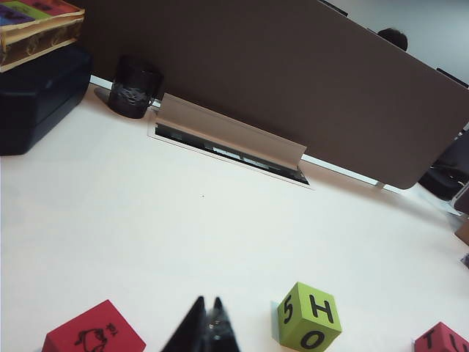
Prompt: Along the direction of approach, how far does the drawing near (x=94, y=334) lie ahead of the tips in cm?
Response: Around 9.1 cm.

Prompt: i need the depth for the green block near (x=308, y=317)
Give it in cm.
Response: Around 35.7 cm.

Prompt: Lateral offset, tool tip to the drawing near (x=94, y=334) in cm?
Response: Left: 9.8 cm.

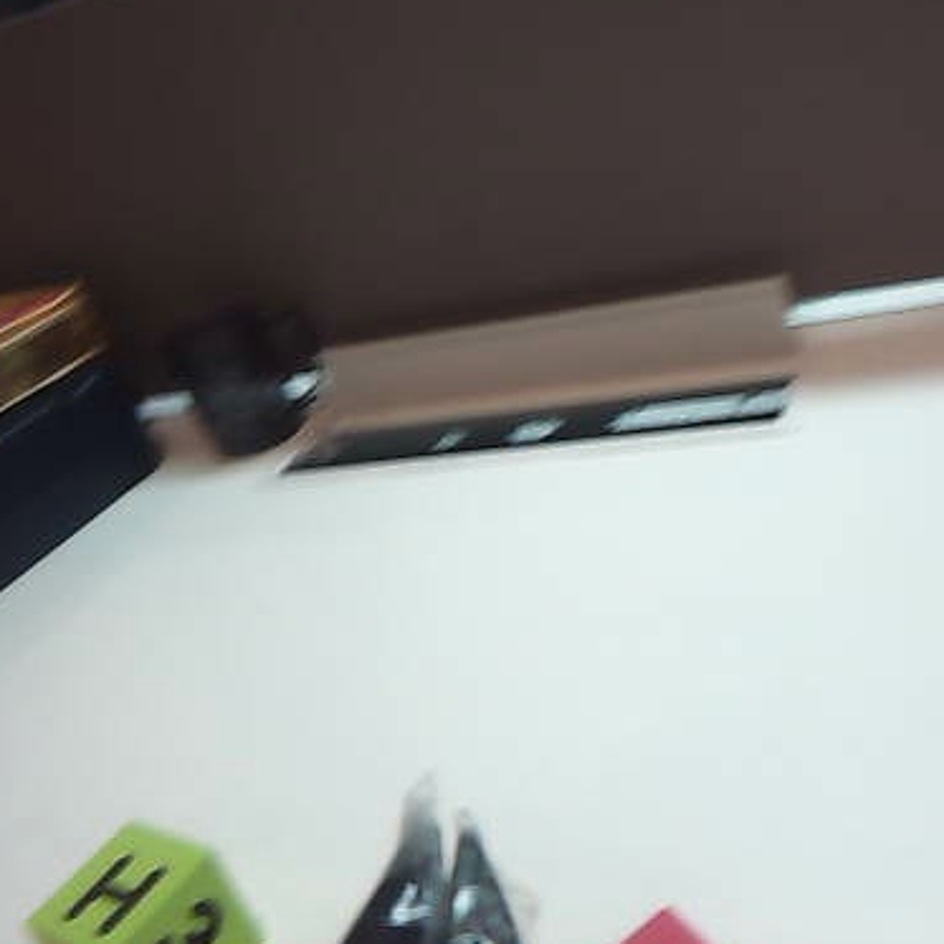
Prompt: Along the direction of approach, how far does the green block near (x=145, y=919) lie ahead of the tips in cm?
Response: Around 18.5 cm.

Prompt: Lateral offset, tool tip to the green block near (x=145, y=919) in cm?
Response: Left: 13.7 cm.

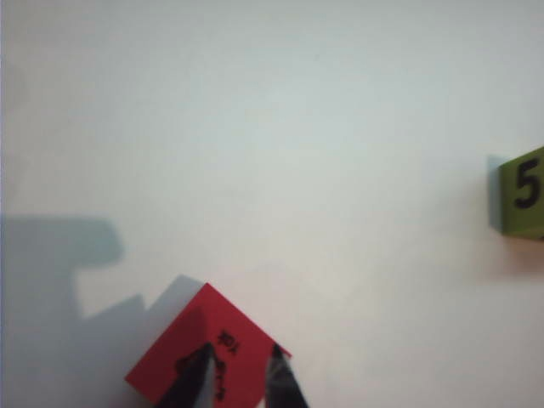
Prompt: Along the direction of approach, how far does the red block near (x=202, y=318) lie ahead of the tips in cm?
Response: Around 5.6 cm.

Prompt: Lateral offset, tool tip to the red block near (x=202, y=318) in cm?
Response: Left: 2.4 cm.

